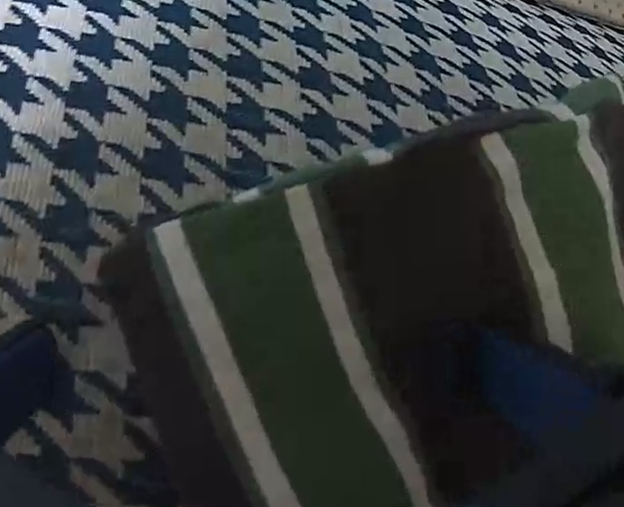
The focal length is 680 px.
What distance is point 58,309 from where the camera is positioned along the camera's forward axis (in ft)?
0.518

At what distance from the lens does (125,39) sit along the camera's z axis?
20.9 cm

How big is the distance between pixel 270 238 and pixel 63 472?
0.071 metres

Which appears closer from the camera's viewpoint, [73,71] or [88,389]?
[88,389]

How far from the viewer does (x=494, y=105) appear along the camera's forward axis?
10.38 inches

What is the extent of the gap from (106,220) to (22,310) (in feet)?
0.114

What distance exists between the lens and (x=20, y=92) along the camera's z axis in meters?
0.183

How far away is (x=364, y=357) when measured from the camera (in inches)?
5.29

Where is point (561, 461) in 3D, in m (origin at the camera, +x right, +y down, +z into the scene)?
(0.029, 0.025, 0.073)

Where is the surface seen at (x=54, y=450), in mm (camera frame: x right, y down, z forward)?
(-57, 46, 141)

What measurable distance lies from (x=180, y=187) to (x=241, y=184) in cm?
1.8

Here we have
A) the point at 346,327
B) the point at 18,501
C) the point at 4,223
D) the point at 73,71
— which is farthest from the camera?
the point at 73,71

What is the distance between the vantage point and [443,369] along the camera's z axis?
13.5 centimetres

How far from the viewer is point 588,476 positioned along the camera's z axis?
6.9 centimetres

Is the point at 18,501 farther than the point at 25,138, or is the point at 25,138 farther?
the point at 25,138

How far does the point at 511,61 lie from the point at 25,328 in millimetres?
241

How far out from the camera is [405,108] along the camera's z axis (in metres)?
0.241

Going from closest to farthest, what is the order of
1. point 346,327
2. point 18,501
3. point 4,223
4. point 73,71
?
point 18,501
point 346,327
point 4,223
point 73,71

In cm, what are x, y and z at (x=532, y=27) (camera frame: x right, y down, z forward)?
(11.5, -11.3, 32.2)

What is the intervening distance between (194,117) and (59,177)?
4.8 cm

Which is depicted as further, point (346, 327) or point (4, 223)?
point (4, 223)

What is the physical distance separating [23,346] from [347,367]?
0.063 m

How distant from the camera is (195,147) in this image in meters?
0.197
